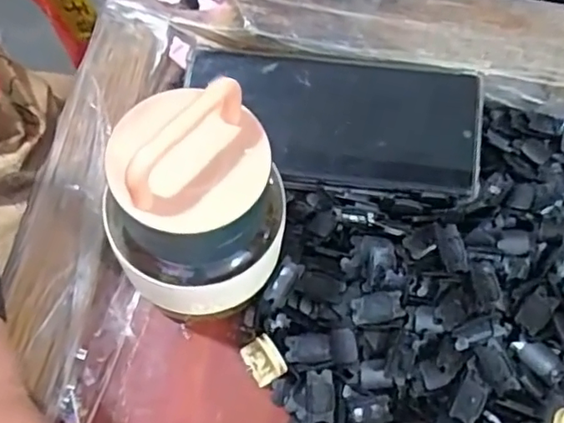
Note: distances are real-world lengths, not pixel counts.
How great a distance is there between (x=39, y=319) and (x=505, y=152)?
0.26 metres

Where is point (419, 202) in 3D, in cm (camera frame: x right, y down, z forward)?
(7.2, -0.5, 31.2)

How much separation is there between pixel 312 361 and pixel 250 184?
109 millimetres

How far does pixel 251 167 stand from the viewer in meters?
0.22

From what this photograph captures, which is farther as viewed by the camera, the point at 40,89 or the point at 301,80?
the point at 40,89

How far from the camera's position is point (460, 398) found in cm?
27.6

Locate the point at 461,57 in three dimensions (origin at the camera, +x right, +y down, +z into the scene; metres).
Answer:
(0.102, -0.088, 0.343)

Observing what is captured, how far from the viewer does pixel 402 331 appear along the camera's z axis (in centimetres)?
28.4

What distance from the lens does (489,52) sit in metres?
0.35

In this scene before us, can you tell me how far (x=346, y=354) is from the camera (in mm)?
282

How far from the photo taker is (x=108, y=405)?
290 mm

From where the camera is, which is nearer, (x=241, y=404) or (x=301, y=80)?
(x=241, y=404)

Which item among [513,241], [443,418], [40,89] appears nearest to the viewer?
[443,418]

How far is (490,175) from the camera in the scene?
33.1cm

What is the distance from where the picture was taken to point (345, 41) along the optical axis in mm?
346

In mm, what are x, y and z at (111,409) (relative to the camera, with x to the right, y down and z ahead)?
(-81, 94, 289)

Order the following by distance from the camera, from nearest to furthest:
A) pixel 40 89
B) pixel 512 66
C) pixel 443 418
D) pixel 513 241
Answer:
pixel 443 418, pixel 513 241, pixel 512 66, pixel 40 89

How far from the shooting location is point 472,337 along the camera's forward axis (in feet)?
0.92

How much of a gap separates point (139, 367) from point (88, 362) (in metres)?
0.03

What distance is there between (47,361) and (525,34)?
31.4 centimetres

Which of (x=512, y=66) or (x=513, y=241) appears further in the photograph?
(x=512, y=66)

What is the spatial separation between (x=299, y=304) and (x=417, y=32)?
17.3 centimetres

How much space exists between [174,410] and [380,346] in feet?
0.34
